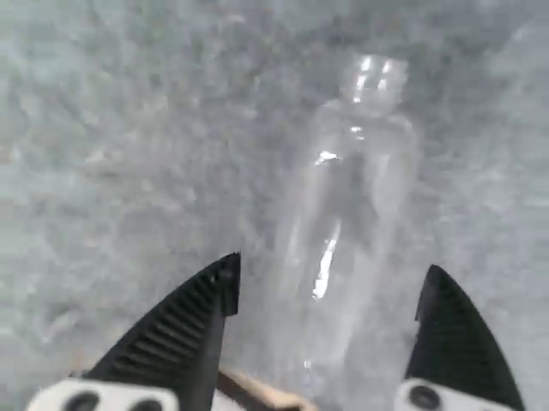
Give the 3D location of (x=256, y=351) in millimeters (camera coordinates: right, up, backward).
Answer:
(-13, -73, -195)

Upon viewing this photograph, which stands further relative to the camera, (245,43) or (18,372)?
(18,372)

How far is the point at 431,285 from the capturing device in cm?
11.5

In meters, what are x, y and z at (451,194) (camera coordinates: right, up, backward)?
(0.070, 0.005, -0.161)

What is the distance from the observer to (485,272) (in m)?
0.175

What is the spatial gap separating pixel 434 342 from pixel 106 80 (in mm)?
142

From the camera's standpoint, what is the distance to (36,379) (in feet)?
0.673

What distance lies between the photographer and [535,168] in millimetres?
156

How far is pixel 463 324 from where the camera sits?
0.315ft

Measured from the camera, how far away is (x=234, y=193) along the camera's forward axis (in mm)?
163

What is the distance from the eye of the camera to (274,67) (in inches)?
5.68

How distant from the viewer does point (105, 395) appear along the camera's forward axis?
0.071 meters

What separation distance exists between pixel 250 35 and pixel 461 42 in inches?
2.99

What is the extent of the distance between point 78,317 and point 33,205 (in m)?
0.059

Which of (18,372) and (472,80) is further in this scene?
(18,372)

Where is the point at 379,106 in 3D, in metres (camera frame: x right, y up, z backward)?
(0.037, 0.038, -0.149)

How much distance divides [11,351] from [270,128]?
0.178m

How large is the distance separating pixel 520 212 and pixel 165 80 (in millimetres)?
154

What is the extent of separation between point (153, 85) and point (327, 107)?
0.067m

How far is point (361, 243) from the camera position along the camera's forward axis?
6.71 inches
